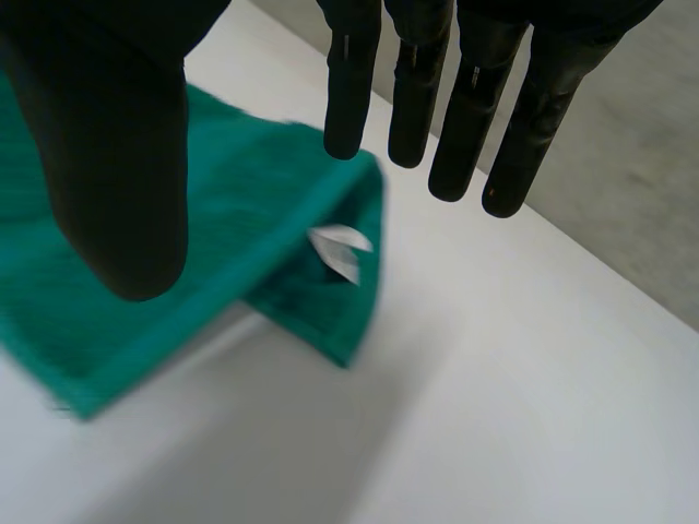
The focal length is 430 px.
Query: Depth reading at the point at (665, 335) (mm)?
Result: Estimated at 488 millimeters.
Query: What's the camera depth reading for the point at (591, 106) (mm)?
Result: Maybe 547 millimeters.
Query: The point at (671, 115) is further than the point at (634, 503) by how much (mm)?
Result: Roughly 259 millimeters.
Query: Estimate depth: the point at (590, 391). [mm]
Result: The camera is 315 millimeters from the point at (590, 391).
